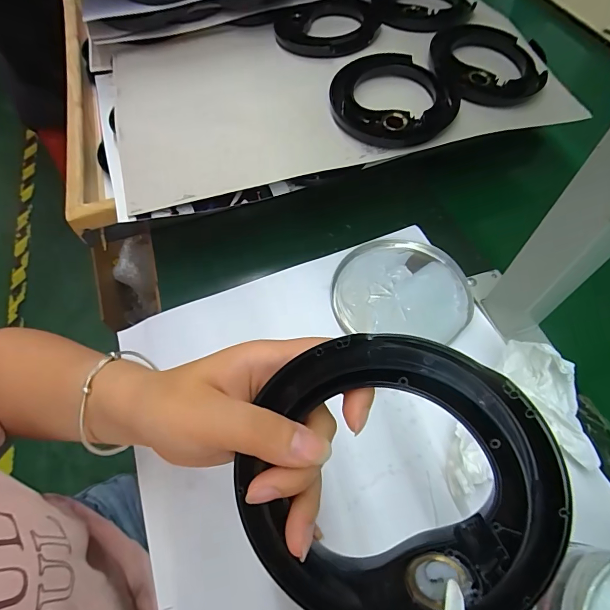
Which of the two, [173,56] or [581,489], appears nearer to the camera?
[581,489]

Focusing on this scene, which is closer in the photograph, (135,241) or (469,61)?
(469,61)

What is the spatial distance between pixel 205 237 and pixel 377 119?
0.226 metres

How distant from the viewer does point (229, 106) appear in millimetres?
422

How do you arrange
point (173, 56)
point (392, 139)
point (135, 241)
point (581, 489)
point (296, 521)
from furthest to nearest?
point (135, 241)
point (173, 56)
point (392, 139)
point (581, 489)
point (296, 521)

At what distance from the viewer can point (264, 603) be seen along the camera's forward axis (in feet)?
0.883

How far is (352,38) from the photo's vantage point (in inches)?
18.90

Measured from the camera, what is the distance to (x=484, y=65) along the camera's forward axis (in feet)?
1.415

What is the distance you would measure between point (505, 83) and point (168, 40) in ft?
1.397

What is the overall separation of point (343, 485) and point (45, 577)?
0.190 meters

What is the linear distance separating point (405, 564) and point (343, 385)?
80 mm

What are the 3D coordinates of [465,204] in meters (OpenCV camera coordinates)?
(0.224, -0.140, 0.539)

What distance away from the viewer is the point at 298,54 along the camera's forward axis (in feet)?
1.574

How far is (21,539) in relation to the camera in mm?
194

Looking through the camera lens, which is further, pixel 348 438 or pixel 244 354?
pixel 348 438

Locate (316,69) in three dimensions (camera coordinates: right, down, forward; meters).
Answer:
(0.014, -0.283, 0.464)

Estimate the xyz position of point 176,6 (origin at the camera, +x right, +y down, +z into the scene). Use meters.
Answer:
(-0.158, -0.367, 0.475)

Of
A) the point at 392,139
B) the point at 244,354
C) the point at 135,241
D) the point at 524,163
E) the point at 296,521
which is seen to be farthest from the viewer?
the point at 135,241

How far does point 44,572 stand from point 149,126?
0.403 metres

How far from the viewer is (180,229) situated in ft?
1.473

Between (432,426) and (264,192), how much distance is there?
10.51 inches

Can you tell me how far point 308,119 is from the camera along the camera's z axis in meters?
0.414

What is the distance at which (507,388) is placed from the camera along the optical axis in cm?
14.9
